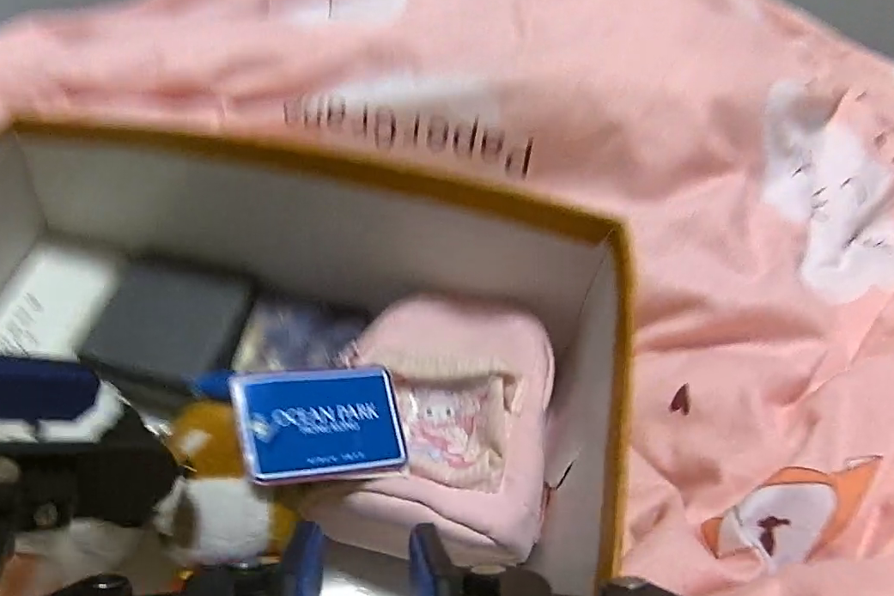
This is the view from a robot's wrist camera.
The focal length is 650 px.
is the glossy blue card located at column 324, row 423 thinner than 2.6 centimeters across
(Y/N) Answer: N
